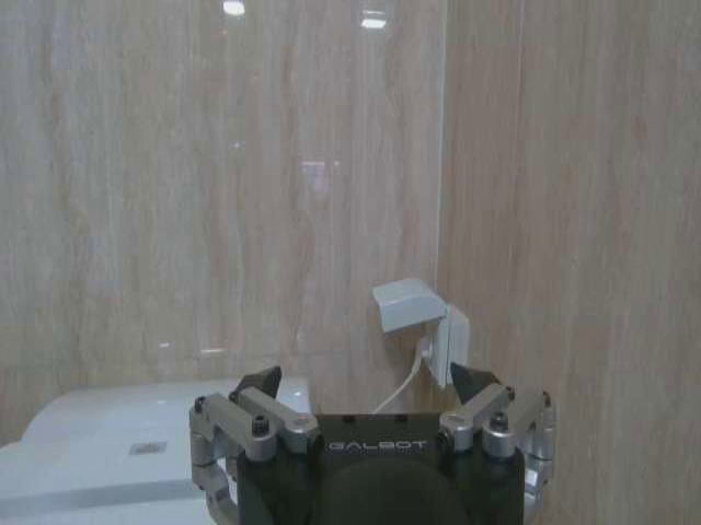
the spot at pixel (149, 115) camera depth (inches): 24.5
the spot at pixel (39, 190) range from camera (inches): 24.2
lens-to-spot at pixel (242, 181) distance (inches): 25.8
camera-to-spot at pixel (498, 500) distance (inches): 4.5
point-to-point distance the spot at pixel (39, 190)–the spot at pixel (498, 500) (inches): 31.3
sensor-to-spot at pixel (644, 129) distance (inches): 11.3
